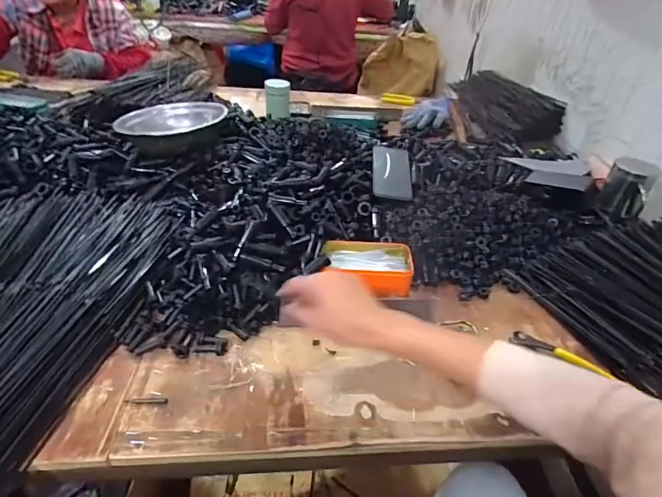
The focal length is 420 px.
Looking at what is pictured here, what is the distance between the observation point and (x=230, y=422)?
1.588 feet

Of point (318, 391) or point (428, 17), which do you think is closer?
point (318, 391)

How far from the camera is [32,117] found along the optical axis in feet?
2.757

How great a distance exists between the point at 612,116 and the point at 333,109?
0.663m

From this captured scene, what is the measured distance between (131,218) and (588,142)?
3.204 ft

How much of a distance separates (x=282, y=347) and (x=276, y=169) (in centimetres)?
35.1

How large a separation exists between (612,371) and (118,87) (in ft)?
3.757

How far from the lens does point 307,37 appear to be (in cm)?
176.9

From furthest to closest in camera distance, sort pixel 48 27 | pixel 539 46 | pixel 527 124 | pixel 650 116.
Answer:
pixel 48 27 → pixel 539 46 → pixel 527 124 → pixel 650 116

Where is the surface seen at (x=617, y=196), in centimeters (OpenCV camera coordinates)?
(55.1, -10.0, 78.6)

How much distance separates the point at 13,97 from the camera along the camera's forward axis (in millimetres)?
1104

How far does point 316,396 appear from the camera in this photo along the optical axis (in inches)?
20.27

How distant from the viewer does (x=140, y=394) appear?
19.94 inches

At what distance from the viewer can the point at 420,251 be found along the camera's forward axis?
689 mm

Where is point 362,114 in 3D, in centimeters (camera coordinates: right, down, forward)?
(8.5, -36.2, 113.6)

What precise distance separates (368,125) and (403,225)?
1.630 ft

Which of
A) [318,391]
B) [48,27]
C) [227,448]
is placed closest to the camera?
[227,448]

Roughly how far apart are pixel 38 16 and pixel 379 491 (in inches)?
65.63

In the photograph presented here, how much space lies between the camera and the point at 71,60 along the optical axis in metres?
1.270

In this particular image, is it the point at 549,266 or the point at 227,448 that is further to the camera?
the point at 549,266

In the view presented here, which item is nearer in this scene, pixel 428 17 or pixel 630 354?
pixel 630 354

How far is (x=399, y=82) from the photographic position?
77.43 inches

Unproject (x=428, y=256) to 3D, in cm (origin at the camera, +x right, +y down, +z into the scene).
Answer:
(16.1, 1.3, 68.7)
